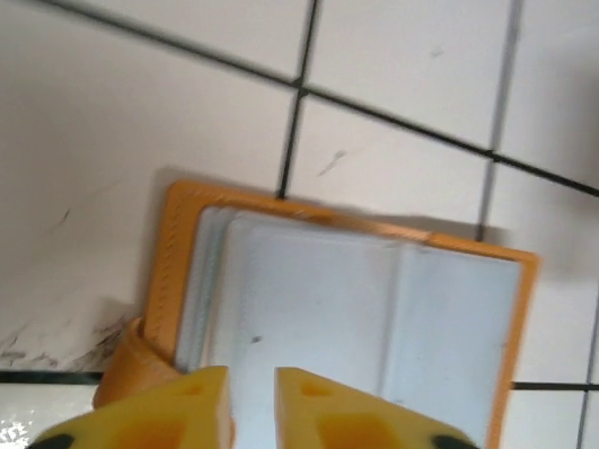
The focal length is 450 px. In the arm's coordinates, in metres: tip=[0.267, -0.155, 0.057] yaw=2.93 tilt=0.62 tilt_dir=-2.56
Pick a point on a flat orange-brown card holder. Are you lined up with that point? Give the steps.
Flat orange-brown card holder: at (338, 313)
Going straight down, the gripper lands at: (186, 336)
Gap right in the picture: about 0.054 m
Gap up in the picture: about 0.002 m
Picture right, in the arm's axes = (cos(yaw), sin(yaw)) = (cos(2.93), sin(2.93)) = (-0.978, 0.210)
Picture up, in the arm's axes = (-sin(yaw), cos(yaw)) = (-0.210, -0.978)
Move = gap right * picture right + gap up * picture up = 0.054 * (-0.978, 0.210) + 0.002 * (-0.210, -0.978) = (-0.053, 0.009) m
New position = tip + move = (0.267, -0.155) + (-0.053, 0.009) = (0.214, -0.146) m
Distance to move = sqrt((-0.053)^2 + 0.009^2) = 0.054 m
Lined up (within 0.02 m)? 0.054 >= 0.02, so no
